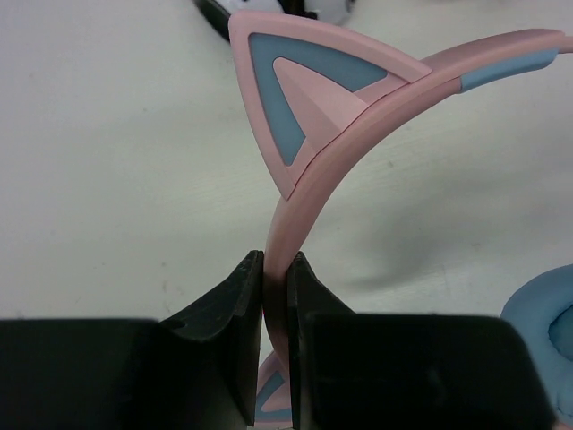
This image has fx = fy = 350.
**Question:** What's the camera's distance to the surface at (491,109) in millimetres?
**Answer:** Roughly 322 mm.

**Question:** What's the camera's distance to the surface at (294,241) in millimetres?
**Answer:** Roughly 115 mm.

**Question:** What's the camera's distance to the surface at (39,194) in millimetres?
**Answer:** Roughly 348 mm.

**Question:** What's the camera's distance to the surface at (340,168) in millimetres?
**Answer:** Roughly 101 mm.

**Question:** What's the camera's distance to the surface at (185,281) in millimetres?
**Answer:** Roughly 341 mm.

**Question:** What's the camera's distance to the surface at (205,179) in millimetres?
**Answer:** Roughly 339 mm.

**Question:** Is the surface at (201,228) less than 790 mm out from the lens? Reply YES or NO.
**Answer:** YES.

